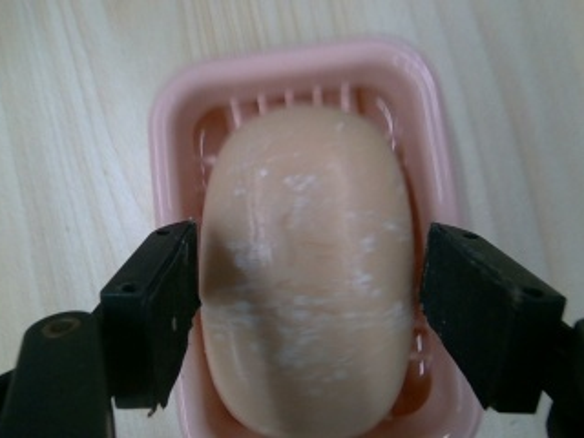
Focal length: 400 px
| the surface at (x=385, y=280) camera depth (inches) | 3.1 |
| the surface at (x=495, y=219) camera depth (inches) | 5.6 |
| the surface at (x=433, y=119) camera depth (inches) | 4.4 |
| the pink soap dish at pixel (x=177, y=117) camera depth (inches) | 4.5 |
| the surface at (x=128, y=349) camera depth (inches) | 2.6 |
